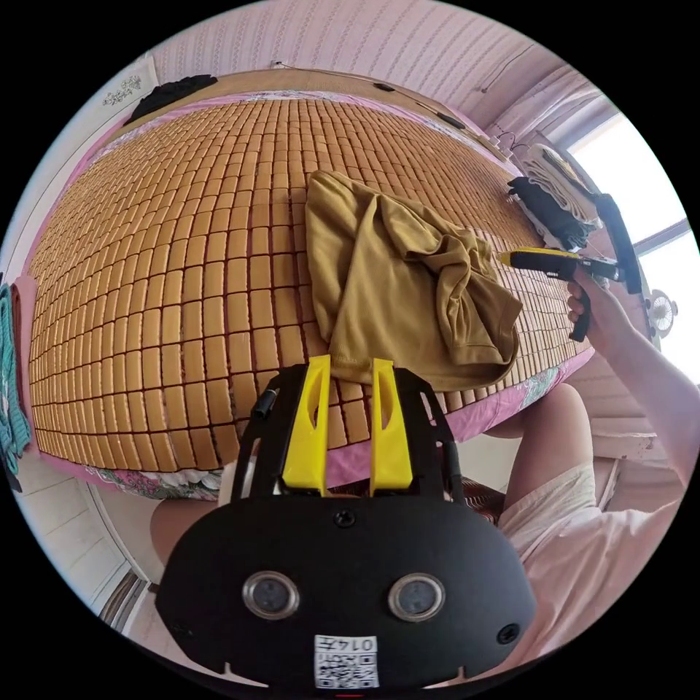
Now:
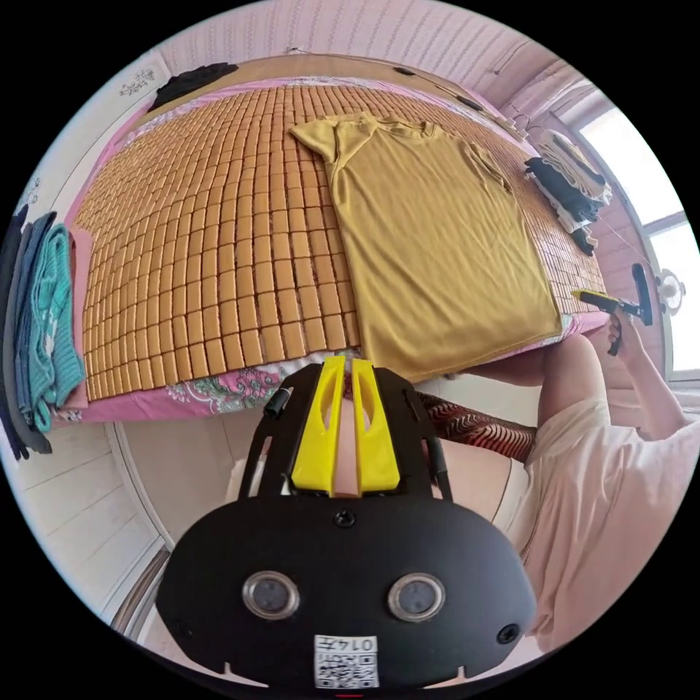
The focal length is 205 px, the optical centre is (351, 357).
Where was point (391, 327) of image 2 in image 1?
hidden
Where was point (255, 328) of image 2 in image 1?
[130, 430]
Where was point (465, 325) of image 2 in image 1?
hidden
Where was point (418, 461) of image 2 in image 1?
on the gripper
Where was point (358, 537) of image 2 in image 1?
on the gripper
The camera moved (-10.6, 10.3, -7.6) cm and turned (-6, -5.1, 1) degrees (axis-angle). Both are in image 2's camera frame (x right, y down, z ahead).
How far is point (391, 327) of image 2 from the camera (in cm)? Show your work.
Same point in image 1: hidden, so can't triangulate
Depth: about 26.8 cm
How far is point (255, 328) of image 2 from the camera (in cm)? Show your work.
Same point in image 1: (130, 430)
Lens distortion: too large to triangulate
Depth: about 23.5 cm
